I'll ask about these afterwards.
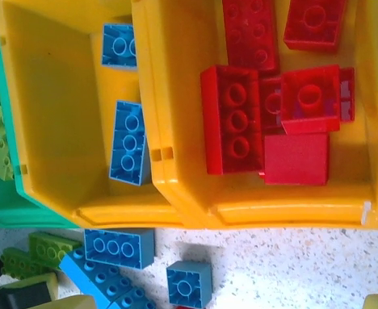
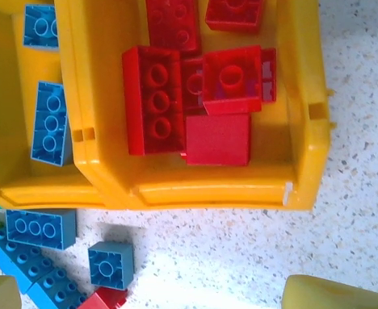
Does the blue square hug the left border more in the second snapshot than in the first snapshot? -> Yes
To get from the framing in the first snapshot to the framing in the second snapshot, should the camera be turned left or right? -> Right
